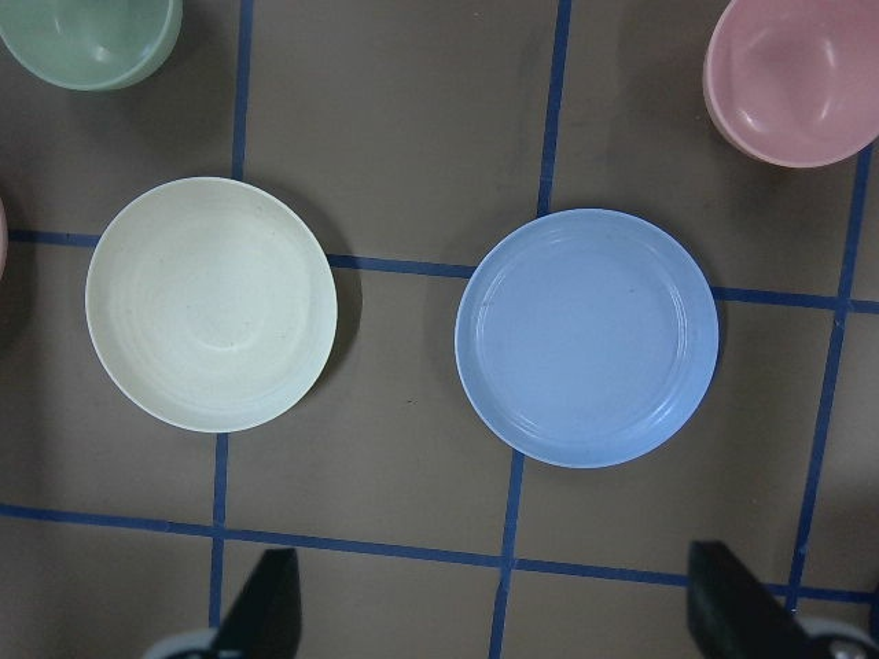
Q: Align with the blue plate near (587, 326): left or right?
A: Right
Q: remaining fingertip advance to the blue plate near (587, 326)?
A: 0.35m
